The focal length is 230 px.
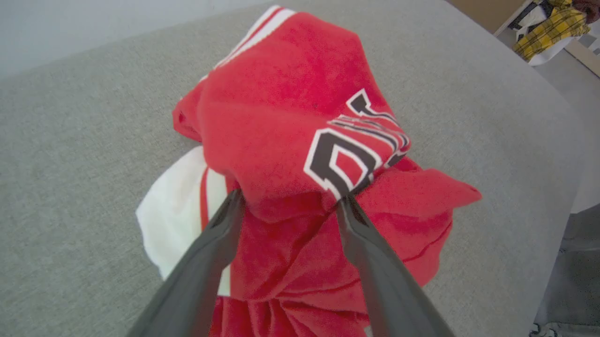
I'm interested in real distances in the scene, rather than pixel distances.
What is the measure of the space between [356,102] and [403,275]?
0.303 feet

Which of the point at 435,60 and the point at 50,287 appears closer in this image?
the point at 50,287

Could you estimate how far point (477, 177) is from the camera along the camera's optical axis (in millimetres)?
245

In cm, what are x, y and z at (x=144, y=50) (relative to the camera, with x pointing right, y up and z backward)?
(-16.0, 11.9, -23.7)

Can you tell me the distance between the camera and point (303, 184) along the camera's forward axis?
0.322ft

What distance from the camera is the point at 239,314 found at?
125mm

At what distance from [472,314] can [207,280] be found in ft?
0.729

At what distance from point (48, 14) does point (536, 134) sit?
67.2 cm

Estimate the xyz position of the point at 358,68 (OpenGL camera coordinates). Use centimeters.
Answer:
(3.3, 5.2, -12.6)

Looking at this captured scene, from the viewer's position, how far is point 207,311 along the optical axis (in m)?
0.063

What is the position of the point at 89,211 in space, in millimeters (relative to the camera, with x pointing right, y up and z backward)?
(-136, -31, -147)

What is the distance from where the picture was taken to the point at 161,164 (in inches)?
6.78

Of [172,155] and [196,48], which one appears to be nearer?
[172,155]

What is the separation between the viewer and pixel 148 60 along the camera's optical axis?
0.757ft

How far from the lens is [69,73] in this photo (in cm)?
20.6

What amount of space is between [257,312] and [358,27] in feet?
1.249

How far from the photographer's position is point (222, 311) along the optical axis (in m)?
0.125

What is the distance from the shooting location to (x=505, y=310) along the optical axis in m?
0.193

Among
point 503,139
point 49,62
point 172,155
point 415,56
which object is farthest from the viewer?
point 415,56

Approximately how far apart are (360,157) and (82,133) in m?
0.209

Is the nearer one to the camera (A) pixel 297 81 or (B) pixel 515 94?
(A) pixel 297 81

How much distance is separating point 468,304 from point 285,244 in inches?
6.88

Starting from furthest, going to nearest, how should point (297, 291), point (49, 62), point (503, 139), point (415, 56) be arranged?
point (415, 56)
point (503, 139)
point (49, 62)
point (297, 291)
